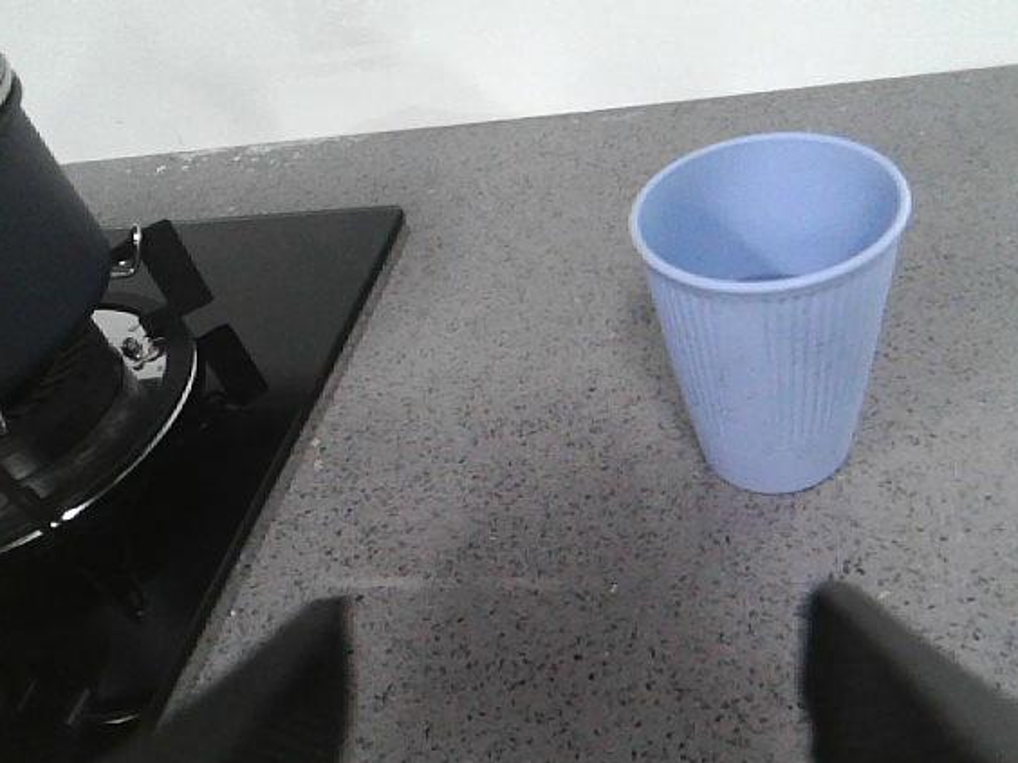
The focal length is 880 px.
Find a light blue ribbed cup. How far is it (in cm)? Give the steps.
Pixel: (764, 235)
Edge pixels: (708, 461), (790, 134)
Span in pixels = sqrt((790 - 708)^2 + (461 - 134)^2) = 337 px
Real span ≈ 11.7 cm
Distance = focal length * real span / span in pixels = 880 * 11.7 / 337 = 30.6 cm
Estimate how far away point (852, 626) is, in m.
0.115
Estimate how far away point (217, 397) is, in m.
0.412
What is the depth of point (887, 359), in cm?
36.3
